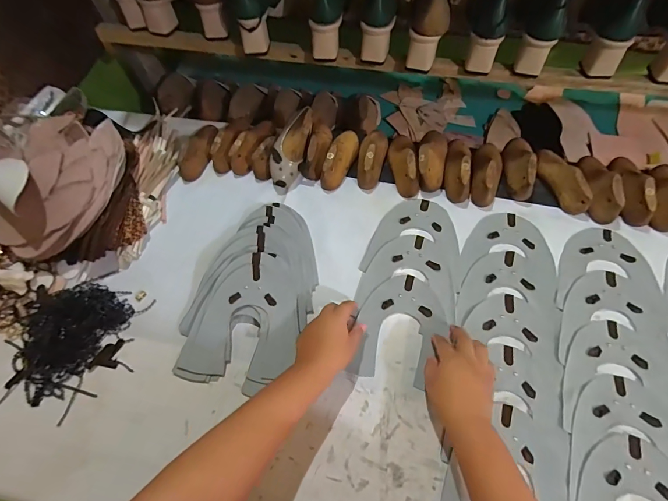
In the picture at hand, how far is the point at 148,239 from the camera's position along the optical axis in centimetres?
63.6

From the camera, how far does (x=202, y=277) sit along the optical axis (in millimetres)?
565

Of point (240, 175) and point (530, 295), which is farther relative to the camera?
point (240, 175)

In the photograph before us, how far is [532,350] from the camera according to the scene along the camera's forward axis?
0.509 metres

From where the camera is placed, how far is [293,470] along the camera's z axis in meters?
0.452

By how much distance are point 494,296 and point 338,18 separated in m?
0.548

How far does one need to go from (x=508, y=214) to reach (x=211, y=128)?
1.973 ft

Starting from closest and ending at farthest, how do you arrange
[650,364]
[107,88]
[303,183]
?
[650,364], [303,183], [107,88]

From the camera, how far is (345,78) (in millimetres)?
996

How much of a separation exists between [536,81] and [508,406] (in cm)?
54.8

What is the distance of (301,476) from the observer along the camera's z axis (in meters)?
0.450

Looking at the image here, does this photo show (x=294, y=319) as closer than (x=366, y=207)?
Yes

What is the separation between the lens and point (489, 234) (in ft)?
1.973

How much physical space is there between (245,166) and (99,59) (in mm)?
673

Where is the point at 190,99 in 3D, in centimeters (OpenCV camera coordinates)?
(-37.8, -39.8, 94.6)

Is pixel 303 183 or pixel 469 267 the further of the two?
pixel 303 183

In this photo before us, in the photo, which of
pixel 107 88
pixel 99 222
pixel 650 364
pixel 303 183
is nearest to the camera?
pixel 650 364

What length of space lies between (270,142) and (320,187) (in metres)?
0.124

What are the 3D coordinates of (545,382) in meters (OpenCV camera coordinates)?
(0.287, 0.179, 0.488)

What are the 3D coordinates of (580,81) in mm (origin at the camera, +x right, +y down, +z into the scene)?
(429, -294, 627)

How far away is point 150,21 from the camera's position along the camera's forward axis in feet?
2.318

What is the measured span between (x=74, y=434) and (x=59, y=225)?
1.013ft

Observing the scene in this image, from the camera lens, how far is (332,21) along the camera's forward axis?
63.5 cm
